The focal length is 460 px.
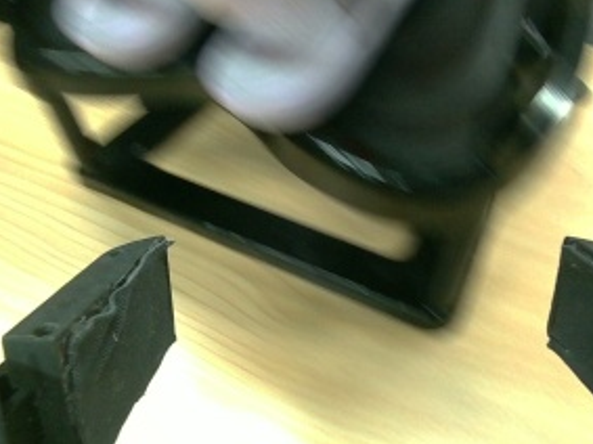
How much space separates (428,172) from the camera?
153 mm

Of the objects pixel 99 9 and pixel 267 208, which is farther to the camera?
pixel 267 208

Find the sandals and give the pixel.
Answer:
(225, 40)

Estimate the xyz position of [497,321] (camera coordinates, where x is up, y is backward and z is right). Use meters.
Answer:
(-0.052, -0.229, 0.104)

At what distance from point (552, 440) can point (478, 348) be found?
49mm

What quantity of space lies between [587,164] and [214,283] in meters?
0.26

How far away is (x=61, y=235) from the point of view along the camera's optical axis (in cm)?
28.8

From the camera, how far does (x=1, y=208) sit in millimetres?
308

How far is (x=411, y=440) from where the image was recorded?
195 mm

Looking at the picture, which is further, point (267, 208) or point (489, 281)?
point (267, 208)

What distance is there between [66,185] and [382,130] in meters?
0.25

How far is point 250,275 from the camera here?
10.21 inches

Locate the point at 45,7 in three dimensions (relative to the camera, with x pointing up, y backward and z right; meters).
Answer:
(0.106, -0.232, -0.124)

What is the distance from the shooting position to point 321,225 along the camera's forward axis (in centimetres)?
28.1

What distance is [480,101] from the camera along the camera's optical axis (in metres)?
0.15

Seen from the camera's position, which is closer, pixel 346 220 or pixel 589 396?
pixel 589 396

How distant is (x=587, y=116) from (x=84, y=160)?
368 millimetres

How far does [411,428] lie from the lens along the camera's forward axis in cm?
19.8
